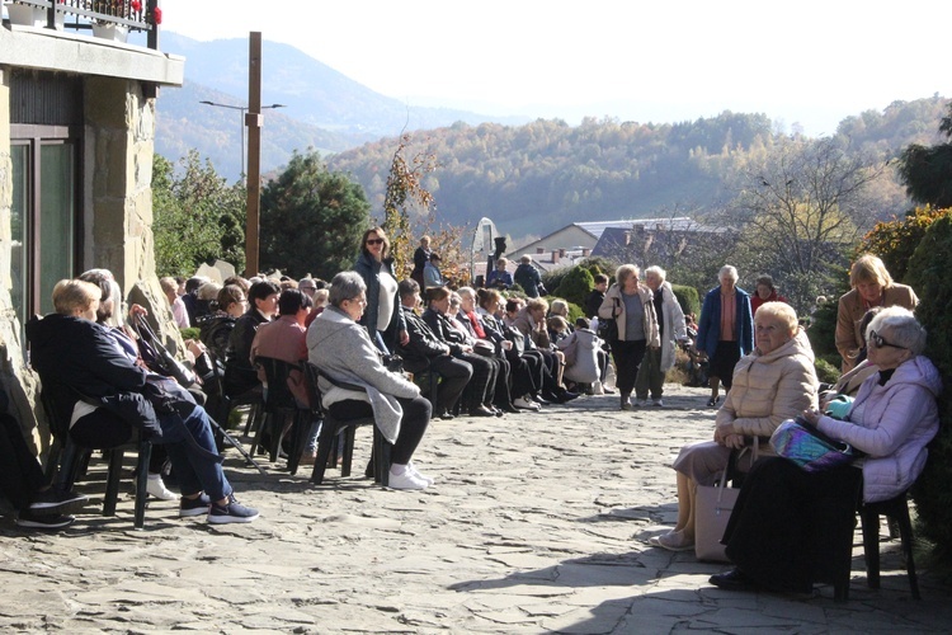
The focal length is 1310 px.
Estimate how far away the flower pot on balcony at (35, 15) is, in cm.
860.5
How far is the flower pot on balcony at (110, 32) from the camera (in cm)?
1002.7
